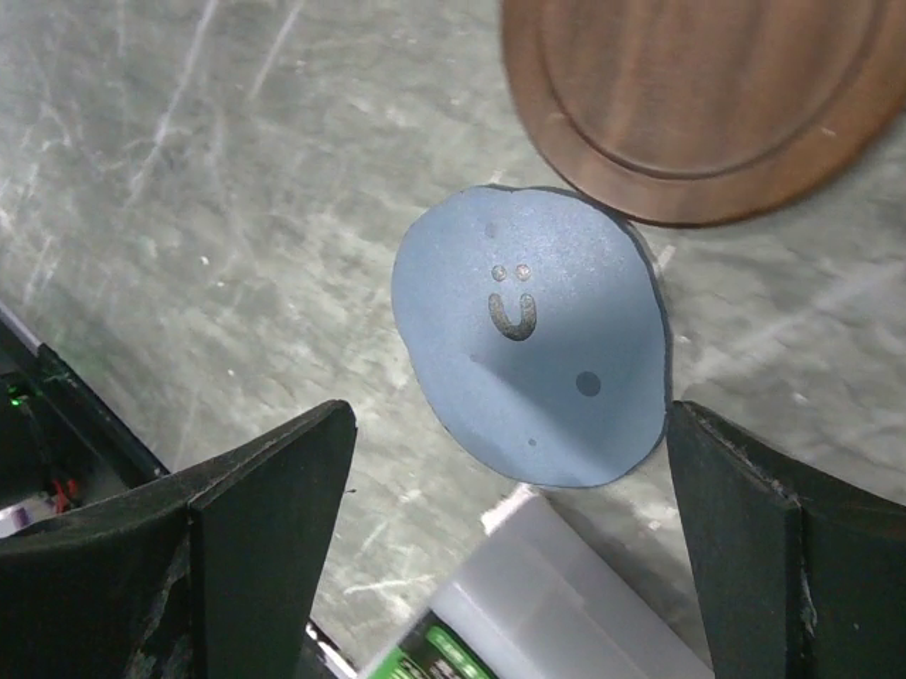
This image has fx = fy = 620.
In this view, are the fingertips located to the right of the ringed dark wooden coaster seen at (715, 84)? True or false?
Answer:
false
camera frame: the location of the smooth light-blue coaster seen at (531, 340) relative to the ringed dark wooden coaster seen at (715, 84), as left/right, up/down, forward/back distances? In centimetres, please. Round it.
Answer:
4 centimeters to the left, then 5 centimeters down, then 4 centimeters forward
